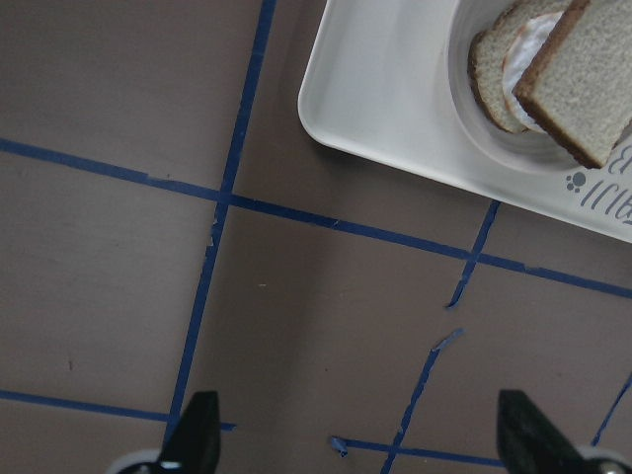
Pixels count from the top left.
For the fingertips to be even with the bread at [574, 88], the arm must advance 20.7 centimetres.
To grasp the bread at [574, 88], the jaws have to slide right.
